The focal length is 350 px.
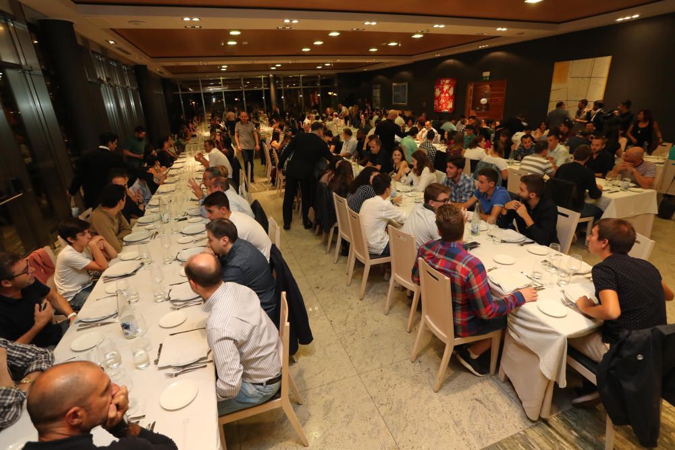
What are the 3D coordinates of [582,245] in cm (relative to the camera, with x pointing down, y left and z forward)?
(27, -327, 466)

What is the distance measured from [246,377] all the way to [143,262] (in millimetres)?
1524

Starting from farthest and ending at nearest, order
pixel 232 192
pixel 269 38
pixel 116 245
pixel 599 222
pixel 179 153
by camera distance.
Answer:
pixel 179 153
pixel 269 38
pixel 232 192
pixel 116 245
pixel 599 222

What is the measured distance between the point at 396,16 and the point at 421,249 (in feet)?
17.7

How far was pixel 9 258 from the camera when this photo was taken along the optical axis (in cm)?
203

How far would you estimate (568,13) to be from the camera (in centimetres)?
686

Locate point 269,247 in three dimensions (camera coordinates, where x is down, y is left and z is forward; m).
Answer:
(0.19, 0.57, 2.96)

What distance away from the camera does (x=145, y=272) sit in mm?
2682

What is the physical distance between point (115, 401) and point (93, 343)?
91cm

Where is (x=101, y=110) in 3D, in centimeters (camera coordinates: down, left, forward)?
(-235, 487, 721)

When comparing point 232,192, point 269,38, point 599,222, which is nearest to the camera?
point 599,222

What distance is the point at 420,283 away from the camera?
2602mm

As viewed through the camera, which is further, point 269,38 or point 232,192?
point 269,38

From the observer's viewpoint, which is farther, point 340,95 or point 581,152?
point 340,95

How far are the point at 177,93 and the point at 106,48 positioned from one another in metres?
12.1

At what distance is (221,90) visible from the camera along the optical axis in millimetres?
18984

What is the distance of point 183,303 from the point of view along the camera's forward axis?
2.22 meters

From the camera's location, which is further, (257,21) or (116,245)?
(257,21)

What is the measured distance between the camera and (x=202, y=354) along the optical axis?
1755 millimetres

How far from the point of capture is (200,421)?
141cm

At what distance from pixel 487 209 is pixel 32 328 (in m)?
3.84

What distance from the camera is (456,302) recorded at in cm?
229

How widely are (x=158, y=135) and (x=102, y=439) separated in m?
12.5
